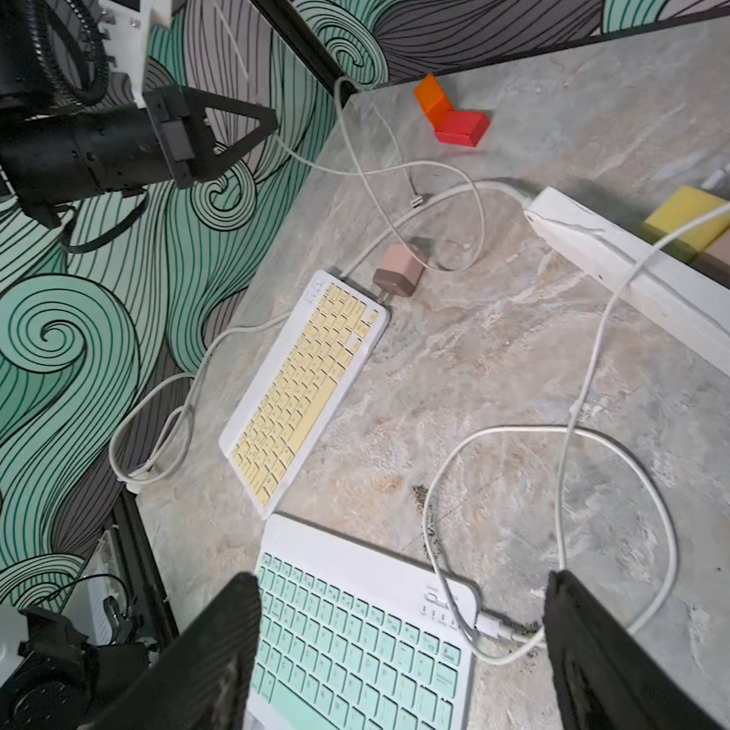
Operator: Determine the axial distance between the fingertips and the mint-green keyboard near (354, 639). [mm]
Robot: Roughly 135 mm.
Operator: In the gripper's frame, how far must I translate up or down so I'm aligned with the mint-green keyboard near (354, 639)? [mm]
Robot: Move 239 mm down.
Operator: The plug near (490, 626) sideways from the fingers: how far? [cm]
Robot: Roughly 6.1 cm to the right.
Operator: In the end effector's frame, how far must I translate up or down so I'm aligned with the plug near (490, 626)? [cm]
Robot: It's 17.4 cm down in the gripper's frame.
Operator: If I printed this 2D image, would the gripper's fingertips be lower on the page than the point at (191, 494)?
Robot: Yes.
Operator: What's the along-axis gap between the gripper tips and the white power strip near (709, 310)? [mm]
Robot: 144 mm forward.
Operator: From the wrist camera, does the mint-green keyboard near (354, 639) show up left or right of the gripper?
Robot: I'm going with left.
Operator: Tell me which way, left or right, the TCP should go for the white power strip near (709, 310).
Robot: Right, judging by the image.
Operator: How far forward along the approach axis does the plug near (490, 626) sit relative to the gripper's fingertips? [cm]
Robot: 10.4 cm more.
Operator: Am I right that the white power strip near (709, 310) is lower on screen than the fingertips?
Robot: No.
